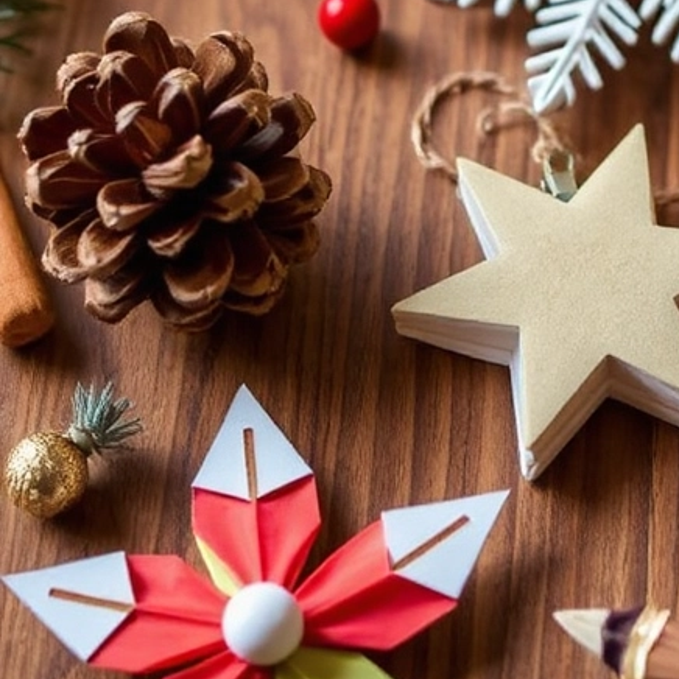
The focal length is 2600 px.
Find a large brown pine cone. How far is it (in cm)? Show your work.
Pixel: (172, 176)
Opposite edges: (83, 55), (267, 307)
Size in pixels = sqrt((267 - 83)^2 + (307 - 55)^2) = 312 px
True size: about 6.9 cm
Depth = focal length * true size / size in pixels = 2600 * 6.9 / 312 = 57.5 cm
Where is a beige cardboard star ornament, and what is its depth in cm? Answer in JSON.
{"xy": [584, 299], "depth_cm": 58.9}
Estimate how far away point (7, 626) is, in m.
0.571
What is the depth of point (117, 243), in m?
0.565
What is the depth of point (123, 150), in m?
0.567
